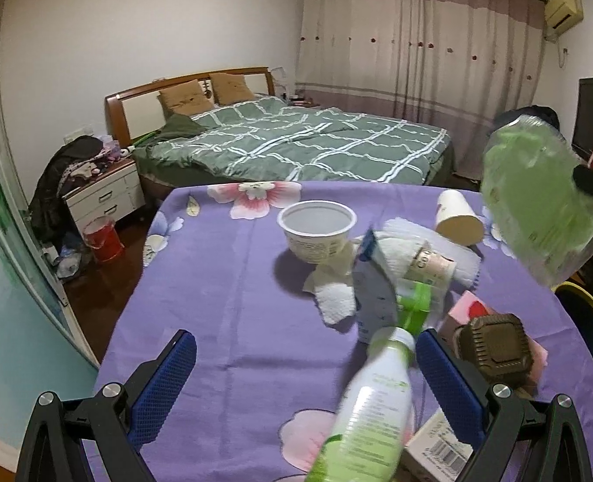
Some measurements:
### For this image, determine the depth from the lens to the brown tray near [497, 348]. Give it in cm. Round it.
15

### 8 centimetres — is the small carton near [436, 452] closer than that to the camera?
Nope.

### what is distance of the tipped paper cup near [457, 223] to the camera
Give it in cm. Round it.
34

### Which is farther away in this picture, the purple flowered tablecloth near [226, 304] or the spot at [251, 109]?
spot at [251, 109]

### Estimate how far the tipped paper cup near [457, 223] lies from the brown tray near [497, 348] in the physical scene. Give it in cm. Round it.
23

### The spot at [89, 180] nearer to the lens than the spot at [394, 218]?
Nope.

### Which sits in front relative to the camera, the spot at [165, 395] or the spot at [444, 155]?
spot at [165, 395]

